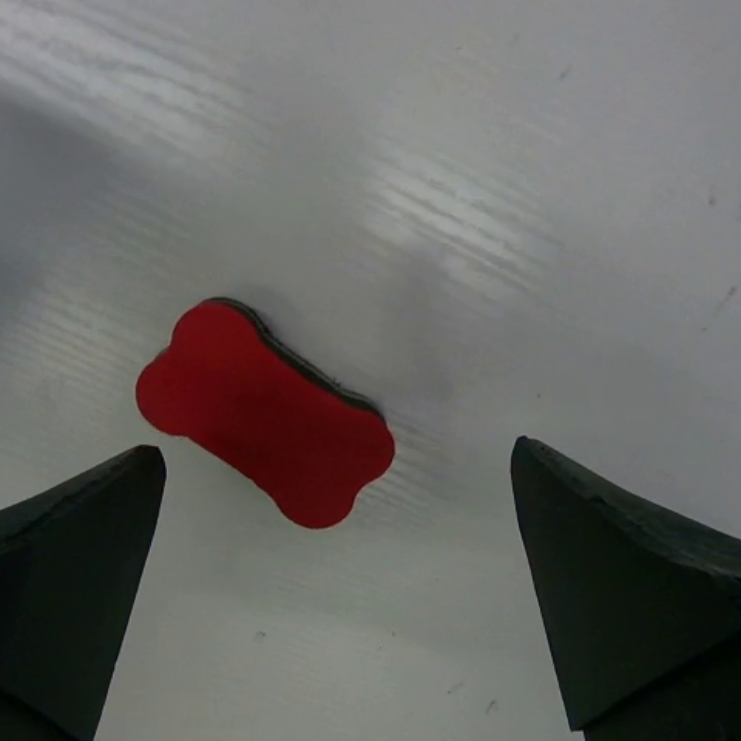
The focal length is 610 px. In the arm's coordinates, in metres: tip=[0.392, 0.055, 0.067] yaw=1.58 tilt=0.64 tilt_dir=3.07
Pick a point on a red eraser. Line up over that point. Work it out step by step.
Red eraser: pixel (226, 386)
Where the gripper would land: (334, 417)
Offset right in the image ≈ -0.031 m
Offset up in the image ≈ 0.010 m
Image right, in the arm's axes = (cos(yaw), sin(yaw)) = (cos(1.58), sin(1.58)) = (-0.009, 1.000)
Image up, in the arm's axes = (-sin(yaw), cos(yaw)) = (-1.000, -0.009)
Move = offset right · image right + offset up · image up = -0.031 · (-0.009, 1.000) + 0.010 · (-1.000, -0.009) = (-0.010, -0.031) m
Goal = tip + move = (0.392, 0.055) + (-0.010, -0.031) = (0.382, 0.024) m
Length of the move = √((-0.010)² + (-0.031)²) = 0.033 m
Lined up before moving (within 0.02 m)? 0.033 ≥ 0.02, so no
